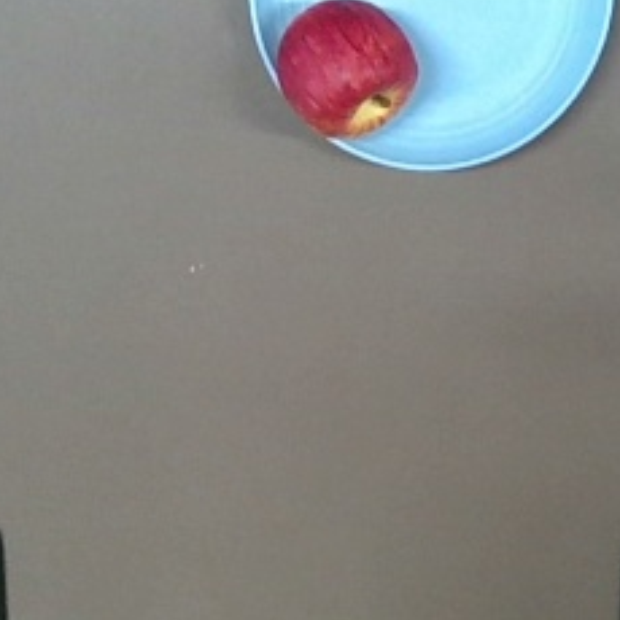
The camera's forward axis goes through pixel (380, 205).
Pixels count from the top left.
Please provide the camera-relative position of the red apple as an (x, y, z) triple in centimetres, using the convention x right, y down, z forward.
=> (-1.7, -7.6, 53.5)
